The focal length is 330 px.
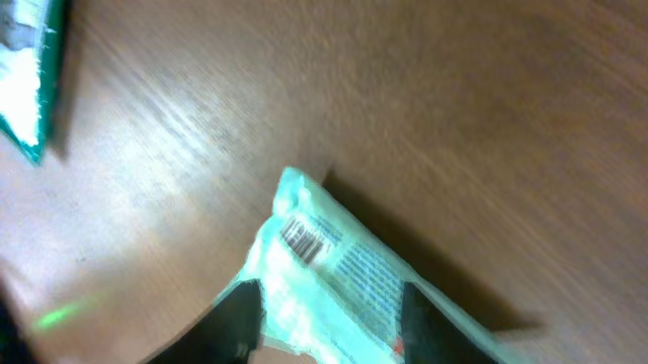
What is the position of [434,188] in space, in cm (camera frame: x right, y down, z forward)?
(4.8, 0.3, 13.9)

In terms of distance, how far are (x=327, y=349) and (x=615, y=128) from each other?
0.425 ft

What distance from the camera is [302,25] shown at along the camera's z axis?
158mm

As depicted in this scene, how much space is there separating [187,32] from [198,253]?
0.440ft

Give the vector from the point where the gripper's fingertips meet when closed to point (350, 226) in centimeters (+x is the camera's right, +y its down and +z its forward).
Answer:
(1.3, -1.5, 4.7)

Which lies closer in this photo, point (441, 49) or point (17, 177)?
point (441, 49)

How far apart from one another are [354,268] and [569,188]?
0.278ft

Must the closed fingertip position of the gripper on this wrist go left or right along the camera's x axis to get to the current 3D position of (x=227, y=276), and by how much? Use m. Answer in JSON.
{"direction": "left", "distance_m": 0.057}

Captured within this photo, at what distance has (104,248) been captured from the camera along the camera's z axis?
0.841 ft

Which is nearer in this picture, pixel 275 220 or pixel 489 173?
pixel 489 173

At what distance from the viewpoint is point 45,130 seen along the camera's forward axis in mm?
260

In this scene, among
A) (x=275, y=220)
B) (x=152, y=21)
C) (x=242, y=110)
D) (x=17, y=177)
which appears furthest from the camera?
(x=17, y=177)

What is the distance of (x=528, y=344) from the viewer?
131mm

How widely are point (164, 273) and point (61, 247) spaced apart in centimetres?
13.5

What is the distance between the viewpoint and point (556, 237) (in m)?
0.122

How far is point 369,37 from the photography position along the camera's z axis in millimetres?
144

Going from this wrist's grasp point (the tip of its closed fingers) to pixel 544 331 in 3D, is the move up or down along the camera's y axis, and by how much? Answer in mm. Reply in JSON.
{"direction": "down", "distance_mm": 24}

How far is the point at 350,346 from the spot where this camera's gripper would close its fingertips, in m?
0.044

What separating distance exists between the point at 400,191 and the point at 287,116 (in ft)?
0.223

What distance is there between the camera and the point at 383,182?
0.490ft

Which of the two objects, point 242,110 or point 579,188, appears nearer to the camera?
point 579,188

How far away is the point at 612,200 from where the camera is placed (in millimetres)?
113

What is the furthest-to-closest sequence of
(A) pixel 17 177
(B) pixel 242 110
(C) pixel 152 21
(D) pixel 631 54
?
(A) pixel 17 177 > (C) pixel 152 21 > (B) pixel 242 110 > (D) pixel 631 54

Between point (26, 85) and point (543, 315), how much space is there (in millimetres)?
347

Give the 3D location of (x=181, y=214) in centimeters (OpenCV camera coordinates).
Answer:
(-9.0, 2.2, 21.2)

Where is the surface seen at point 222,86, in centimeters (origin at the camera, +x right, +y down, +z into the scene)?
(-5.5, -5.3, 18.4)

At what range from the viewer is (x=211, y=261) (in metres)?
0.205
